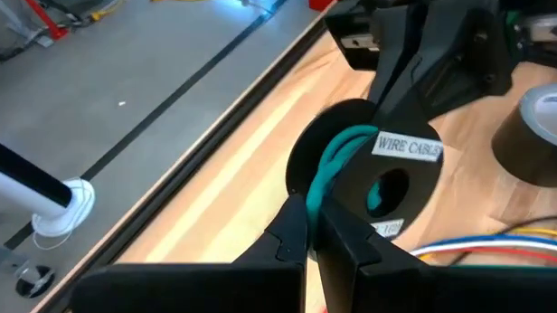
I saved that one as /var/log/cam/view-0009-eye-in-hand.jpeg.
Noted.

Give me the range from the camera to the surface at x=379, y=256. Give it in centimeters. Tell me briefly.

About 6.1 cm.

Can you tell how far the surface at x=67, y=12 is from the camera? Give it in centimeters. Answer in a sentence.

The surface at x=67, y=12 sits about 258.5 cm away.

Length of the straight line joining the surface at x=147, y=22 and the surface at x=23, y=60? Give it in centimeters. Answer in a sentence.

They're about 102.8 cm apart.

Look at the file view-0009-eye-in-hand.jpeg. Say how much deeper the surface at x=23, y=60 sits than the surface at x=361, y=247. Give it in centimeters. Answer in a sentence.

It's 229.7 cm farther away.

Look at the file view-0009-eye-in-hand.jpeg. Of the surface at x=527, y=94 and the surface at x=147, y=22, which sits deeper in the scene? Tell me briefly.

The surface at x=147, y=22, I'd say.

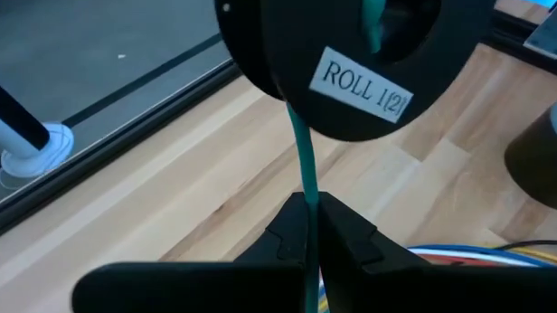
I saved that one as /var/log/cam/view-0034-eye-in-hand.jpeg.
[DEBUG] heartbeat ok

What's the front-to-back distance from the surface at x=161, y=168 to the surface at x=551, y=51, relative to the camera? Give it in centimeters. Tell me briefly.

Approximately 7.6 cm.

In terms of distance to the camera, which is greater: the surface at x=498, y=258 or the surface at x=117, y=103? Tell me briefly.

The surface at x=117, y=103, I'd say.

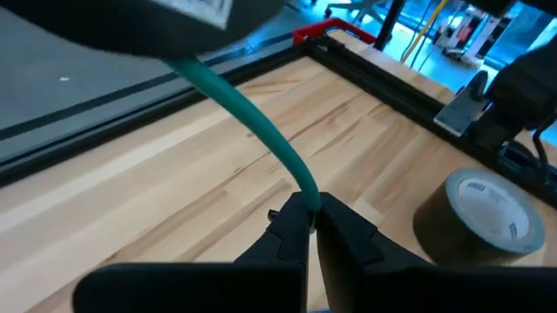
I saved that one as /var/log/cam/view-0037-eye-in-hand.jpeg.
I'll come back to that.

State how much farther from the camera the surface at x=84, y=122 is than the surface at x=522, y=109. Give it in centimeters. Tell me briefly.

About 108.7 cm.

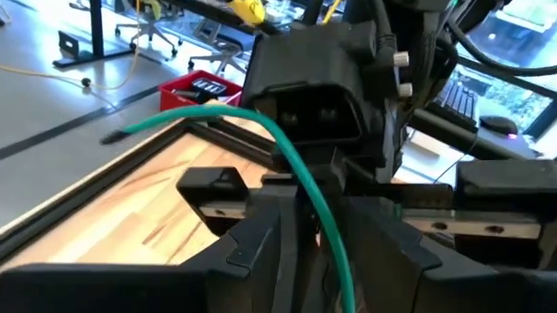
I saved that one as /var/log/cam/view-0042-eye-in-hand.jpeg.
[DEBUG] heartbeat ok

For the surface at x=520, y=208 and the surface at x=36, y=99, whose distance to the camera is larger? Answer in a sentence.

That's the surface at x=36, y=99.

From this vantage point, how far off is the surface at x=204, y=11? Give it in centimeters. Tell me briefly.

About 180.8 cm from the camera.

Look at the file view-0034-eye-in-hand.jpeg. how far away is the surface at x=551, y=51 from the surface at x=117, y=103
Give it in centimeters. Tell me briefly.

Roughly 169.5 cm in a straight line.

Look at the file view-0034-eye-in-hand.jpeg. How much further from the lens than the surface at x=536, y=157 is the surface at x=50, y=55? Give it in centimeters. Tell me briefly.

149.0 cm, approximately.

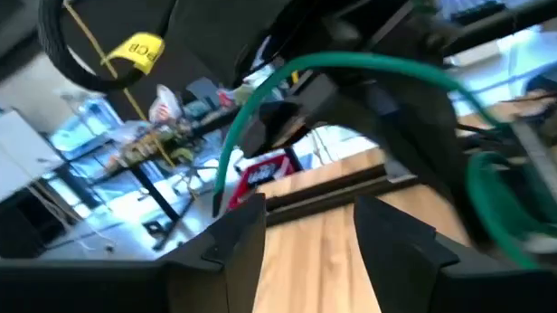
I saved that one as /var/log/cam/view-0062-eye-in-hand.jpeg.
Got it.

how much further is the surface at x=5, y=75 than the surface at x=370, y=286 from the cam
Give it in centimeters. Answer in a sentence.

The surface at x=5, y=75 is 331.2 cm farther back.

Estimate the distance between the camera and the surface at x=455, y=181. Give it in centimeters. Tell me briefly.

Estimated at 13.4 cm.

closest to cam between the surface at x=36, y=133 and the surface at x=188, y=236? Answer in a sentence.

It looks like the surface at x=188, y=236 is nearer.

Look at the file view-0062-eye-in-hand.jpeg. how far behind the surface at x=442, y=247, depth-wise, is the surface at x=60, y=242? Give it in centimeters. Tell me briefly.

Around 411.0 cm deeper.

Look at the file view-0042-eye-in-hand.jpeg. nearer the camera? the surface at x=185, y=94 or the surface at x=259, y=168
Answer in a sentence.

The closer one is the surface at x=259, y=168.

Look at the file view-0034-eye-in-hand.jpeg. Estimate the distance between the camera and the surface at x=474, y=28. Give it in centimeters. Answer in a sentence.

The depth is 8.0 cm.

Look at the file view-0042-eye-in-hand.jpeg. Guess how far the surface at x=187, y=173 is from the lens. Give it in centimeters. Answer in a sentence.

The depth is 17.8 cm.

